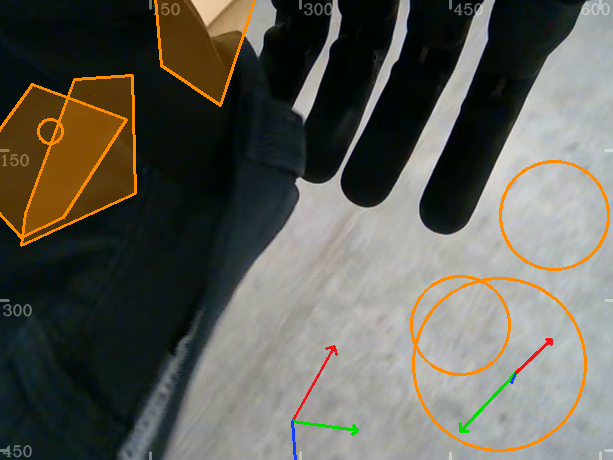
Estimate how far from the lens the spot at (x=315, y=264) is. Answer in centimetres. 76.4cm
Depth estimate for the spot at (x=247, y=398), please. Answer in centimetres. 70.7cm
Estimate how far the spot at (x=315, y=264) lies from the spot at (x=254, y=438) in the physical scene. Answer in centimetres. 29.1cm
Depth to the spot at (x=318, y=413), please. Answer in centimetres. 68.0cm
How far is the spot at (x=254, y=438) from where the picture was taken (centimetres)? 68.5cm
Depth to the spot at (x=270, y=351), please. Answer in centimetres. 72.6cm
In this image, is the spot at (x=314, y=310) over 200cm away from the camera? no
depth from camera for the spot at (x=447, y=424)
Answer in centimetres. 64.6cm
